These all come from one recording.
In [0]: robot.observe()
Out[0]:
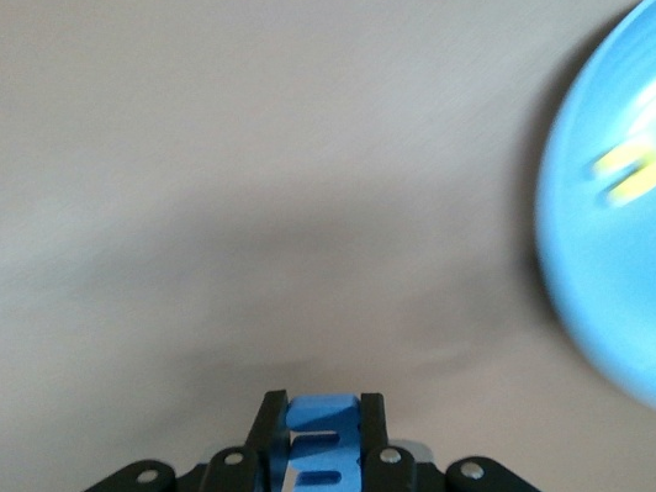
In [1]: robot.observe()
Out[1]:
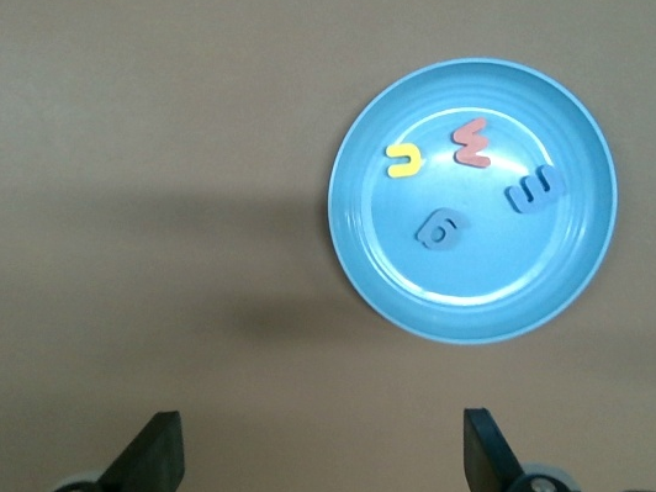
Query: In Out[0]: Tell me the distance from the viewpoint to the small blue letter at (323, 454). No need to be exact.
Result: Approximately 152 mm.
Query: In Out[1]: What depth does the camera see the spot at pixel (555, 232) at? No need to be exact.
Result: 335 mm from the camera.
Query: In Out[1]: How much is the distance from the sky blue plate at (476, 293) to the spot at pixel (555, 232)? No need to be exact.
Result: Approximately 71 mm.
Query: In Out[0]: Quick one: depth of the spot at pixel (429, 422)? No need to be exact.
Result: Its depth is about 236 mm.
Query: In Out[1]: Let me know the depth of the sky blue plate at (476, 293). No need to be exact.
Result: The camera is 349 mm from the sky blue plate at (476, 293).
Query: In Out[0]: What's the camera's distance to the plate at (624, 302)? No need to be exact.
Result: Roughly 210 mm.
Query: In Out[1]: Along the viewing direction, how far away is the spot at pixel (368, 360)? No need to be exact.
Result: Somewhere near 375 mm.
